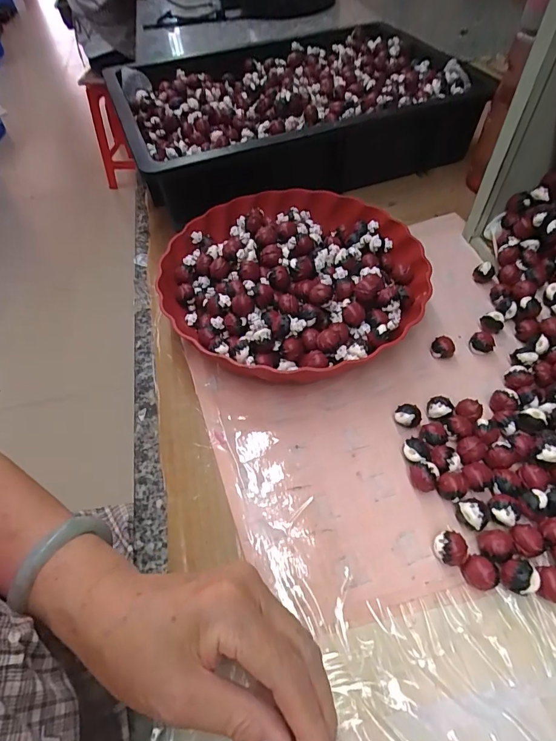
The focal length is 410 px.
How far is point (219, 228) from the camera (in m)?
0.36
